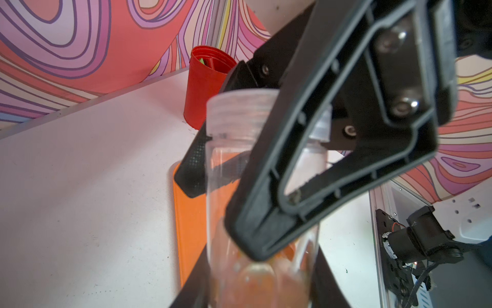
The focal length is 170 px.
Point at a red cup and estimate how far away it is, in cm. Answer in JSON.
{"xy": [221, 61], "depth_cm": 41.3}
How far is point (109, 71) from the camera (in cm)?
40.4
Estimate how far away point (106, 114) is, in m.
0.37
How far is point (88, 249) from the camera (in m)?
0.23
